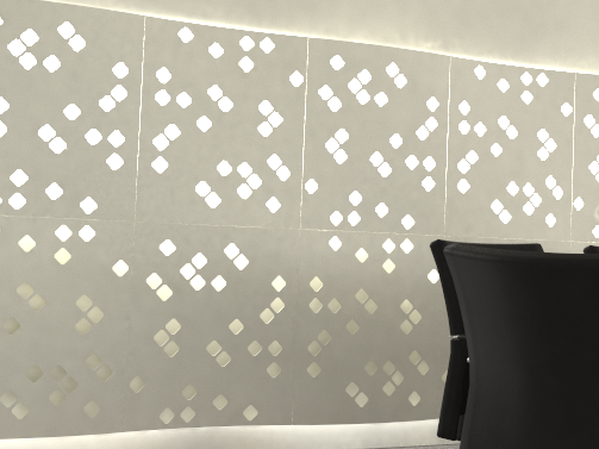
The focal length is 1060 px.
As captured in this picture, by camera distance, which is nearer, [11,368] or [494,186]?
[11,368]

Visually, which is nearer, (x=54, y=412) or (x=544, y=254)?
(x=544, y=254)

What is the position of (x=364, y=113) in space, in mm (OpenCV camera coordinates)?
(226, -385, 3688)

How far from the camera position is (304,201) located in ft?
11.7

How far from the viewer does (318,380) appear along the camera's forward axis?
362 centimetres

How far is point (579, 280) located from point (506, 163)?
2.41m

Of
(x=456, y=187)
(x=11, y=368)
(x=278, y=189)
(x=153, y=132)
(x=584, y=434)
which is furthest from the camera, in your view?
(x=456, y=187)

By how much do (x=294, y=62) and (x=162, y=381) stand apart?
1.14 metres

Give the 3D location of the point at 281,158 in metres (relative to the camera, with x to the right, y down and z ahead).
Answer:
(-0.06, -0.22, 3.53)

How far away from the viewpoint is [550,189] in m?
4.11

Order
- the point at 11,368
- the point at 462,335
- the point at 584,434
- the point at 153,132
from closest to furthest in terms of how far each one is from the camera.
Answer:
the point at 584,434 → the point at 462,335 → the point at 11,368 → the point at 153,132

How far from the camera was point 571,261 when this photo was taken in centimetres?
164

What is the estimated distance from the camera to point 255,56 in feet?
11.5

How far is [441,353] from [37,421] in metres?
1.49

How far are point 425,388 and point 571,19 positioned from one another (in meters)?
1.57

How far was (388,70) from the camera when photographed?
381 centimetres

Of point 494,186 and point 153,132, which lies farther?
point 494,186

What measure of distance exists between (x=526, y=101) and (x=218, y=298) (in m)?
1.51

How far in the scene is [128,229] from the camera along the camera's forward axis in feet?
10.7

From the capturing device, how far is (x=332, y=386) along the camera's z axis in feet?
11.9

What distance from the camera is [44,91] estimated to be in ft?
10.2

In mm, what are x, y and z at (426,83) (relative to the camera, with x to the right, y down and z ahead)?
(453, -504, 3811)

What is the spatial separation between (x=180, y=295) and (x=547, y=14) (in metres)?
1.88
